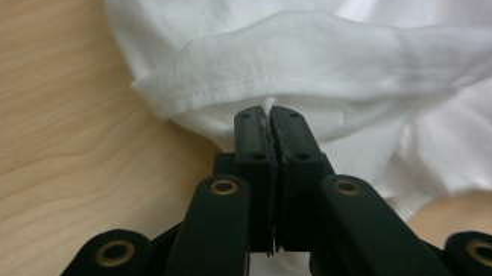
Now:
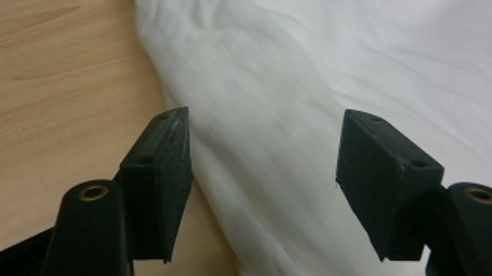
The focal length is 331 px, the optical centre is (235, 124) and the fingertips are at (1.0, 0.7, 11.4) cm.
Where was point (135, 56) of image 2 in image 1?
[98, 29]
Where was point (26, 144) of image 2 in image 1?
[3, 105]
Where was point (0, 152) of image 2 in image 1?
out of view
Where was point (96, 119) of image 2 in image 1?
[66, 80]
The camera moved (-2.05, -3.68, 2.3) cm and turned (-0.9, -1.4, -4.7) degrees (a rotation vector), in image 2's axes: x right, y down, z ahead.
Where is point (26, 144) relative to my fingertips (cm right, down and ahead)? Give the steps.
Match in image 1: (3, 105)
Lens distortion: small
Without the rotation = (3, 105) rotated by (0.9, 1.4, 4.7) degrees = (17, 82)
Parallax in y = 82 - 144 = -62 px
Pixels from centre = 82 - 124 = -42 px
Depth = (focal length · move down - pixels from centre · move ahead) / parallax = (331 · (-3.68) - (-42) · 2.3) / (-62) = (-1218.08 - (-96.6)) / (-62) = -1121.48 / (-62) = 18.1 cm
Right of the camera ≈ -11.6 cm
Down from the camera ≈ 1.1 cm
From the fingertips = (right, down, depth) - fingertips = (-11.6, 1.1, 18.1) - (1.0, 0.7, 11.4) = (-12.6, 0.4, 6.7) cm
Would the fingertips close on that exact spot? no
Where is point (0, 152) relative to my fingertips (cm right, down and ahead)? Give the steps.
Match in image 1: out of view, so can't triangulate
Estimated depth ≈ 17.4 cm
Right of the camera = (x - centre x) · depth / focal length = (0 - 235) · 17.4 / 331 = -12.4 cm
Down from the camera = (y - centre y) · depth / focal length = (152 - 124) · 17.4 / 331 = 1.5 cm
From the fingertips = (right, down, depth) - fingertips = (-12.4, 1.5, 17.4) - (1.0, 0.7, 11.4) = (-13.4, 0.8, 6.0) cm
Would the fingertips close on that exact spot? no
